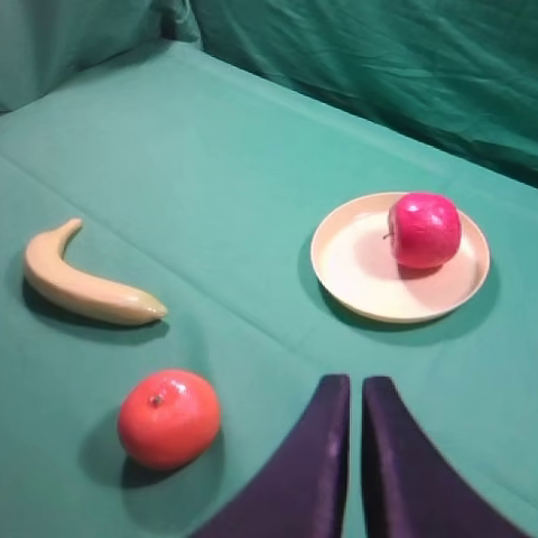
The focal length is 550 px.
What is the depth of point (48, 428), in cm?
46.4
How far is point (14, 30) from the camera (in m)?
0.748
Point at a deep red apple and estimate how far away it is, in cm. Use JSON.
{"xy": [423, 230], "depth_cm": 52.4}
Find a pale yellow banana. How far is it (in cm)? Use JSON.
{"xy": [84, 285], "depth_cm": 52.3}
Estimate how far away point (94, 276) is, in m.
0.583
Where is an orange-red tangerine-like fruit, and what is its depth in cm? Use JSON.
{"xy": [167, 417], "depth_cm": 40.9}
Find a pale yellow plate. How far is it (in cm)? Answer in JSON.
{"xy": [353, 263], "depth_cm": 58.6}
